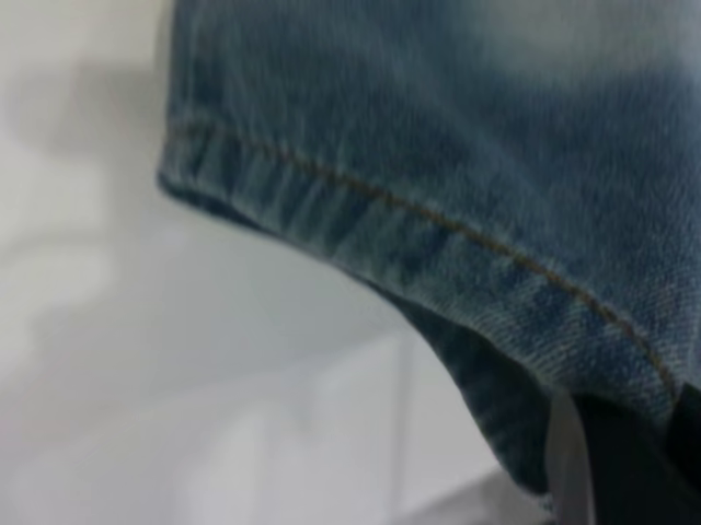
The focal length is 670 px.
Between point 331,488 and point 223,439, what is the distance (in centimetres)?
4.5

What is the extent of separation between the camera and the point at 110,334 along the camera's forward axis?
8.24 inches

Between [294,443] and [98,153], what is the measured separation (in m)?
0.116

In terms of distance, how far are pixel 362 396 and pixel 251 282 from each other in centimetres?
5.8

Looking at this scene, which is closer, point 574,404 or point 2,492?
point 574,404

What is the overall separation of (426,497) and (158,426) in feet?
0.340

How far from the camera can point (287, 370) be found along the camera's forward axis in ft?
0.749

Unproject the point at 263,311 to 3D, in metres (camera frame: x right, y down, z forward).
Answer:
(-0.031, 0.013, 0.221)

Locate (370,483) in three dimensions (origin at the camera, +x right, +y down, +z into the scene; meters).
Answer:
(0.005, 0.079, 0.249)

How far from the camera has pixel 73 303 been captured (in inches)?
8.04

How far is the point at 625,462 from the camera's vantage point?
95 mm

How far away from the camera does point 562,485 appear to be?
0.378 ft

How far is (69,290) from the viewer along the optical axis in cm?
20.3

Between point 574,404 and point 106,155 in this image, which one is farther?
point 106,155

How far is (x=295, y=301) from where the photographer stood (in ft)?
0.732

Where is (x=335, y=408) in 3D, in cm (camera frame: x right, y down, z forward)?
(-0.8, 4.9, 23.7)

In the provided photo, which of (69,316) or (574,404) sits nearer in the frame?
(574,404)

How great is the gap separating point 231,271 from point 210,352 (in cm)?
2.8

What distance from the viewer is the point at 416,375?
0.794 ft

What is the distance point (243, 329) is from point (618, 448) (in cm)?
14.4

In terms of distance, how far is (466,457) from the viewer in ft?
0.837
